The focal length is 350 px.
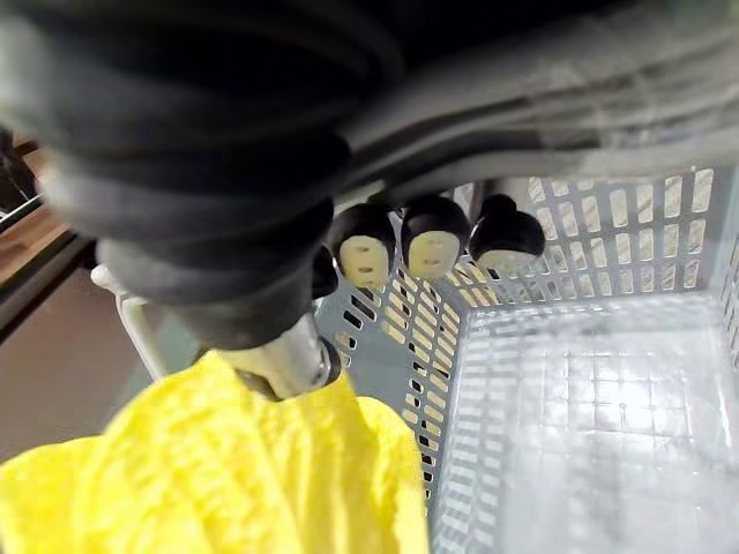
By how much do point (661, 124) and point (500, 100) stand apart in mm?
33

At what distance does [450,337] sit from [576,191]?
17.7 cm

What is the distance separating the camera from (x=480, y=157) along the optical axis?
0.255 feet

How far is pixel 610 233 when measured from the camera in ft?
0.846

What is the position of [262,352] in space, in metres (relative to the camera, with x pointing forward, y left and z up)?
(0.078, 0.022, -0.014)

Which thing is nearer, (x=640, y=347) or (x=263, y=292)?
(x=263, y=292)

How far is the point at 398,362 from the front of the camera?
0.957ft

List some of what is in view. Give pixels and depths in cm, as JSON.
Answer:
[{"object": "basket", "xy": [589, 404], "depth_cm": 29.1}]

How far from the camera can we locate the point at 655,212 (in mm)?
236

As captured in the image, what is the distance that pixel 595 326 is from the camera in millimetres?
315

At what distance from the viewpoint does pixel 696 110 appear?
0.208ft

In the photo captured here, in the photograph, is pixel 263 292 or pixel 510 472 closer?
pixel 263 292

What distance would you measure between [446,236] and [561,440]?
0.928 ft

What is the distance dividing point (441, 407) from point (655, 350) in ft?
0.599

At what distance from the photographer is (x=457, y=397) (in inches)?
14.00

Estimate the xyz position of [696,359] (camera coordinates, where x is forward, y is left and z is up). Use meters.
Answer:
(0.265, -0.258, -0.054)

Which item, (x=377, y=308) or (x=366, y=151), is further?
(x=377, y=308)

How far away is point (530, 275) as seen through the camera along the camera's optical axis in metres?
0.311
